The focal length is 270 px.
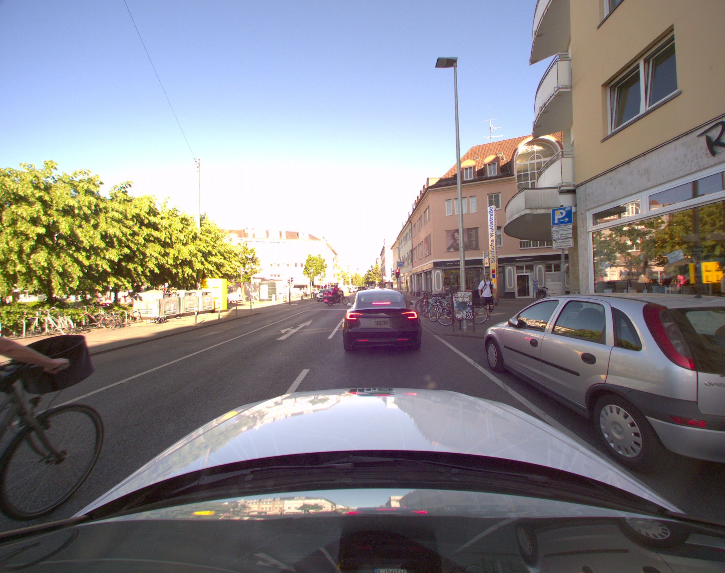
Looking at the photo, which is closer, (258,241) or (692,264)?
(692,264)

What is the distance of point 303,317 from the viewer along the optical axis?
1464cm

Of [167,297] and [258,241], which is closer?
[167,297]

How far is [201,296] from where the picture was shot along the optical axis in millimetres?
17583

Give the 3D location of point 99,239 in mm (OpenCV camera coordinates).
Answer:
(-11626, -1934, 11775)

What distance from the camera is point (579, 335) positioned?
295cm

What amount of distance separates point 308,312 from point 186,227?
34.6 ft

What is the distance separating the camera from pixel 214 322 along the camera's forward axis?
14006 millimetres

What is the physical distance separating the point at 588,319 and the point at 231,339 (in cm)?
902

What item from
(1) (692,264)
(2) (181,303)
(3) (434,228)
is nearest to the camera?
(1) (692,264)

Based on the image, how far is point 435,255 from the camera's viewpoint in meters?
27.3

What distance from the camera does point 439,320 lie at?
10140 millimetres

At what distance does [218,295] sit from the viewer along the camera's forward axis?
19.6m

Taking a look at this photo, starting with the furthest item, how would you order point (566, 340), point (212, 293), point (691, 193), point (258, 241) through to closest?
point (258, 241)
point (212, 293)
point (691, 193)
point (566, 340)

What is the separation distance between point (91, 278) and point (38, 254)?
2379 mm

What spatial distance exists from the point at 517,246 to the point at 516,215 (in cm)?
1772

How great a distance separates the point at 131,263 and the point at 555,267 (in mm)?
30143

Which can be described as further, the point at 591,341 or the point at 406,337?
the point at 406,337

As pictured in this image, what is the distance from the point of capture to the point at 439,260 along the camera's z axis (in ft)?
88.9

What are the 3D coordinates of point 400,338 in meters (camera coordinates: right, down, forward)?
(0.69, 1.14, 5.78)

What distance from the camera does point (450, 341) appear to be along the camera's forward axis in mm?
7235

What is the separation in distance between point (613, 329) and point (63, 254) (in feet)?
54.7

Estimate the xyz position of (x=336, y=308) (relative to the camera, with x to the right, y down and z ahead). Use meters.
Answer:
(-2.24, 1.68, 19.64)
